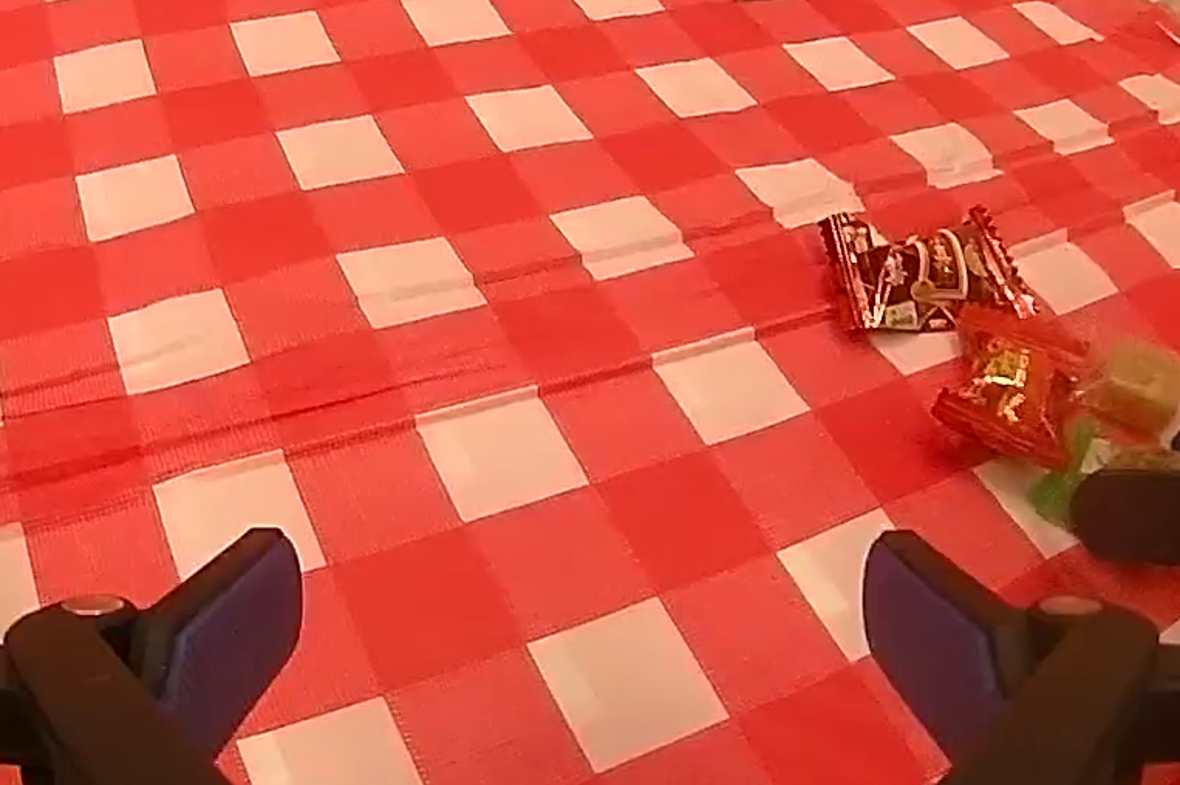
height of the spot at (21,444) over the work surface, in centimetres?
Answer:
About 0.0 centimetres
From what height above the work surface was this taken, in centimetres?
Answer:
About 18.9 centimetres
